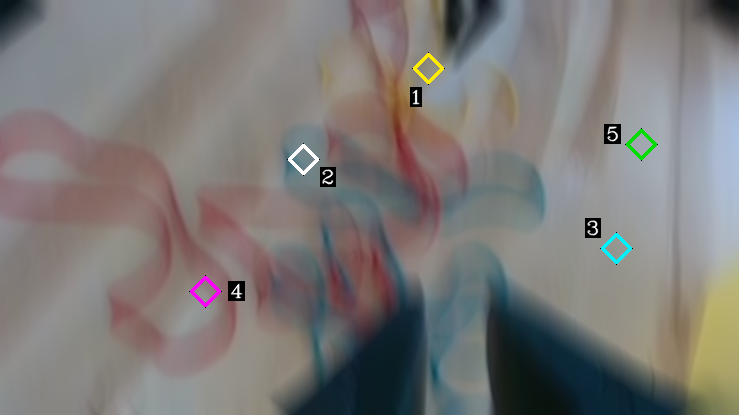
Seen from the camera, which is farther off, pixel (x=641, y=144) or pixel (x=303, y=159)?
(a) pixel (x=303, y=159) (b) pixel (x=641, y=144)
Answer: (b)
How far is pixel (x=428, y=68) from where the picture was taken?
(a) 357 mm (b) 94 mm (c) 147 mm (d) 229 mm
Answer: (a)
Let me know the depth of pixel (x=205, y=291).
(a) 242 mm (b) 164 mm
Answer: (a)
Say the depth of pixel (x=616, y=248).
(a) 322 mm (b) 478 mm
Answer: (a)
